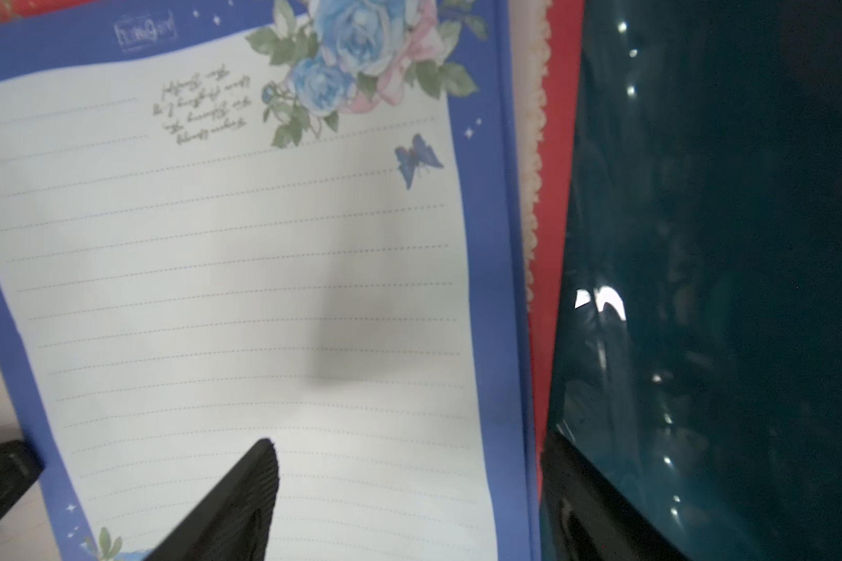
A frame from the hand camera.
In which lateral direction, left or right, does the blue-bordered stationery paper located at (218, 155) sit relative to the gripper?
Left.
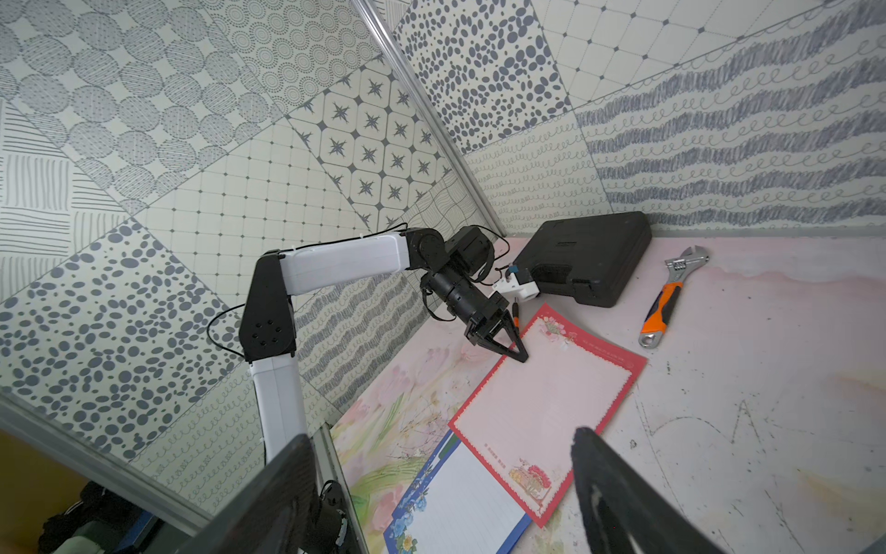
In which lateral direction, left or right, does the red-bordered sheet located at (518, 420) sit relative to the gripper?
Right.
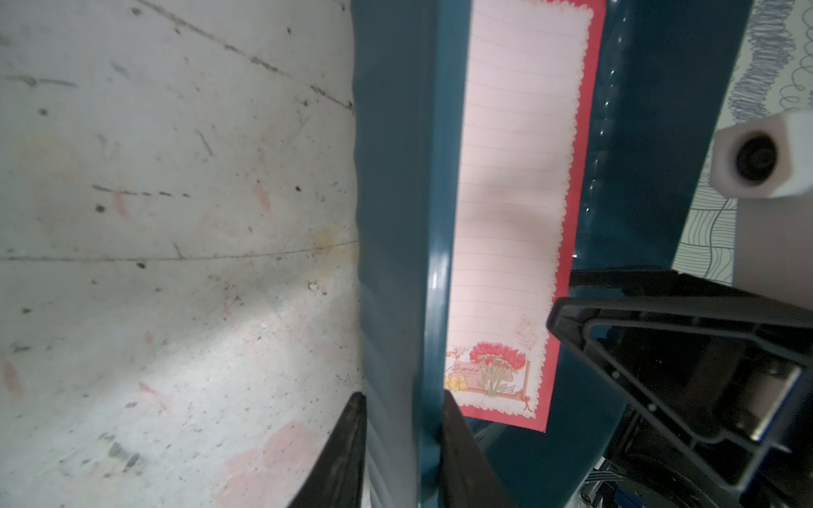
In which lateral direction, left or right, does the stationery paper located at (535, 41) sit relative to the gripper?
Right.
